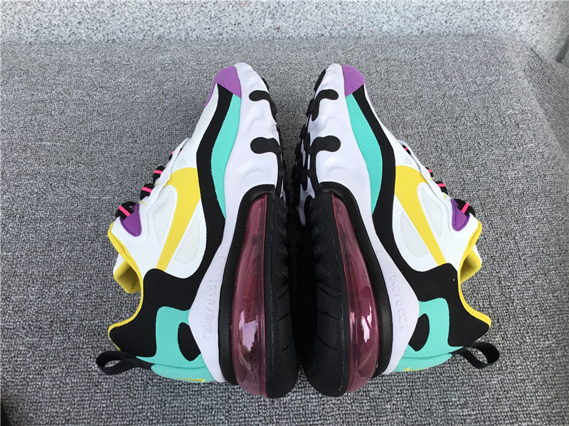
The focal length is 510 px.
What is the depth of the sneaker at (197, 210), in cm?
40.5
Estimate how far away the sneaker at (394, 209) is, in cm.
40.6
